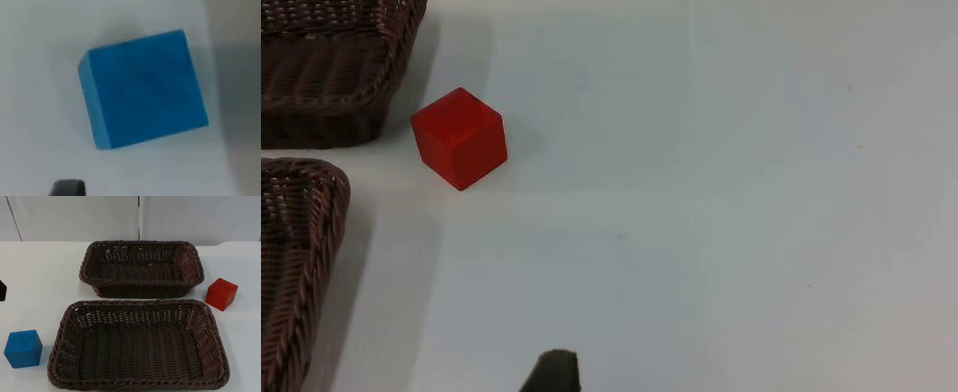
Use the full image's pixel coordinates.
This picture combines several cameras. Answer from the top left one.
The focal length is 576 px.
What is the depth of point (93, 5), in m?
0.326
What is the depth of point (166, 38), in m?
0.279
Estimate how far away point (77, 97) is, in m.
0.315
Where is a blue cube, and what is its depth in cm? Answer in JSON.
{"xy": [145, 90], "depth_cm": 27.3}
